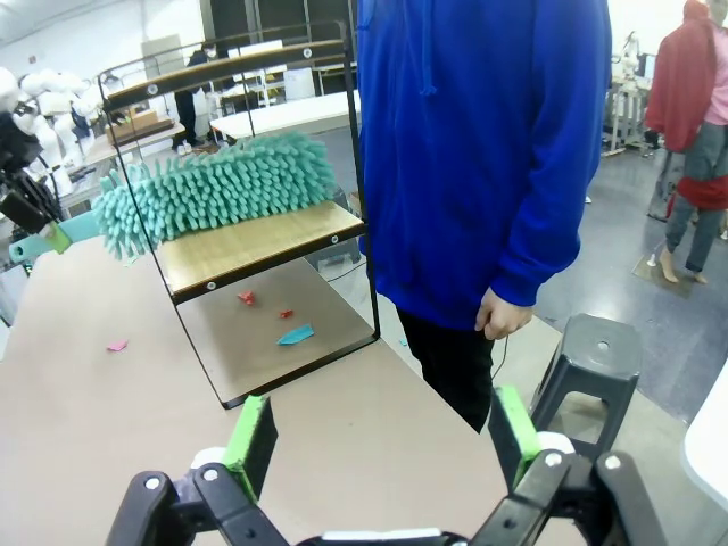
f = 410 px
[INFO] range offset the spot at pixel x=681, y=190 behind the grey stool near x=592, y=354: 53.3 cm
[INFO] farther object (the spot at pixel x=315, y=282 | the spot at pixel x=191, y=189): the spot at pixel x=315, y=282
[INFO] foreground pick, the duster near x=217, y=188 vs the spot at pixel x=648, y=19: the duster near x=217, y=188
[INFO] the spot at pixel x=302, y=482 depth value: 35.2 cm
